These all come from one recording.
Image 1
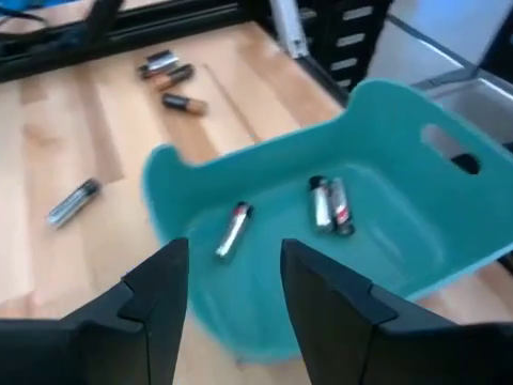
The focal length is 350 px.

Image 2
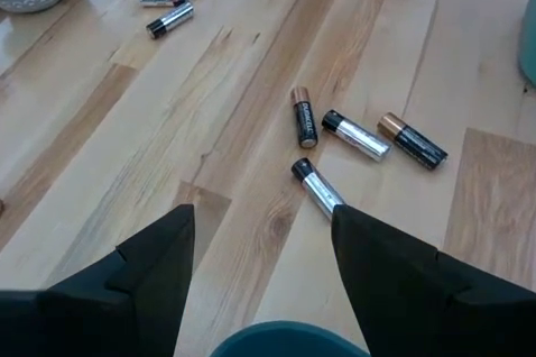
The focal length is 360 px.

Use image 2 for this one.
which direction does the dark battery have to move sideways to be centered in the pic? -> left
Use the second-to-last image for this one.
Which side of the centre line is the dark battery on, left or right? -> left
